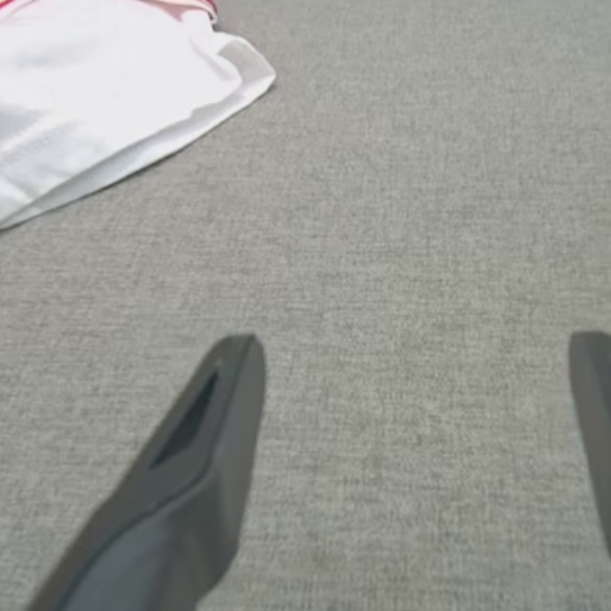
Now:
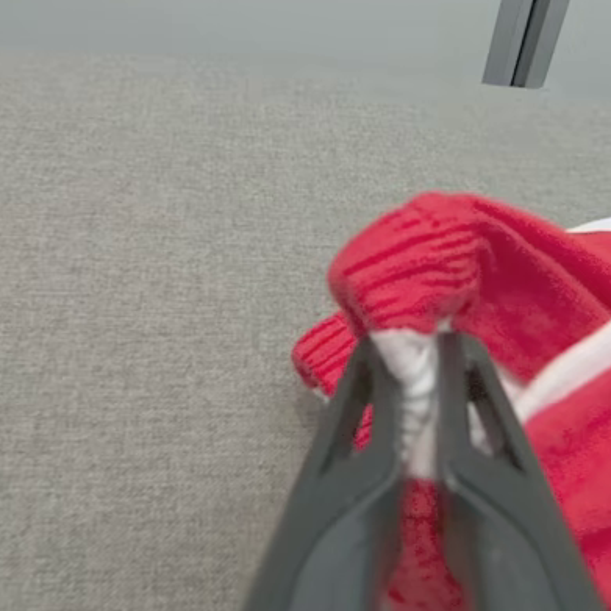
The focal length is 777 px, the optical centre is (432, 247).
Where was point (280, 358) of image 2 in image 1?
out of view
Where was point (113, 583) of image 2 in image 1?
[608, 275]
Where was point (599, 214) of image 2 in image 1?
out of view
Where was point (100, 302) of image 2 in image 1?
[539, 110]
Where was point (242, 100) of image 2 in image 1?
out of view
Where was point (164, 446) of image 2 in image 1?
out of view
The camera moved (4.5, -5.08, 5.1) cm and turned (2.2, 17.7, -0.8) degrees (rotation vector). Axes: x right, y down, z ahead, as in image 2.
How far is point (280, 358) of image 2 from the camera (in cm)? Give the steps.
In image 1: out of view, so can't triangulate
Depth: about 20.4 cm
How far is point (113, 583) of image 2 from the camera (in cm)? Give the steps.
In image 1: (608, 275)
Lens distortion: small
Corrected for the turn = (608, 275) rotated by (-2.2, -17.7, 0.8) degrees = (364, 305)
Parallax in y = 305 - 583 = -278 px
Pixels from centre = 305 - 247 = 58 px
Depth = (focal length * move down - pixels from centre * move ahead) / parallax = (777 * (-5.08) - 58 * 5.1) / (-278) = (-3947.16 - 295.8) / (-278) = -4242.96 / (-278) = 15.3 cm
